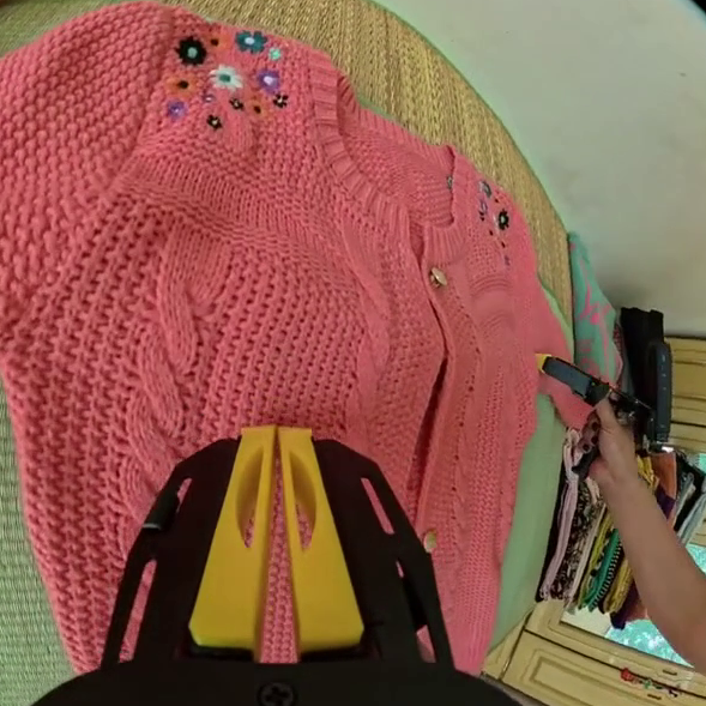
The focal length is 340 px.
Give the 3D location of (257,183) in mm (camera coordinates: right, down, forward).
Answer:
(-38, -77, 141)

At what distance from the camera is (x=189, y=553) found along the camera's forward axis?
61mm

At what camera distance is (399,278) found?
0.19 m

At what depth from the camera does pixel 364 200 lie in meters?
0.18

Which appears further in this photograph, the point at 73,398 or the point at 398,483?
the point at 398,483

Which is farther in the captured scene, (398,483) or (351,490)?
(398,483)

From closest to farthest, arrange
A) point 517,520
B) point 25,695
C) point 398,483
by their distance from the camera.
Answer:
point 25,695
point 398,483
point 517,520

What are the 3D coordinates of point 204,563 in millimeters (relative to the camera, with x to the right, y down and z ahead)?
(-32, 46, 59)

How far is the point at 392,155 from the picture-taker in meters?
0.21

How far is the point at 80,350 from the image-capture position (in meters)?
0.09

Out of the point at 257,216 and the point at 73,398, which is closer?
the point at 73,398

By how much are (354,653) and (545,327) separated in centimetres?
48.1

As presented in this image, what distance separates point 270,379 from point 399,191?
0.498 ft

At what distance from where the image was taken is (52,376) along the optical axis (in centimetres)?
7.9

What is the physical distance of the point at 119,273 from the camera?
9.7cm

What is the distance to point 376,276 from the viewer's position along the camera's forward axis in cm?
17.9

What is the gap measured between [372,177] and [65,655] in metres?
0.28

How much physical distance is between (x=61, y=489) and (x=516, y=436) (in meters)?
0.35

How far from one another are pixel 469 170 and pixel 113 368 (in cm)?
32.2

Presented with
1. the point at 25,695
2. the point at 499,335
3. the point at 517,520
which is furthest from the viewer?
the point at 517,520

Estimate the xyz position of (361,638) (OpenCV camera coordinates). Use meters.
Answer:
(0.005, 0.055, 0.051)

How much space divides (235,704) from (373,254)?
18.6 centimetres

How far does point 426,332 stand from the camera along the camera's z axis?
0.20m
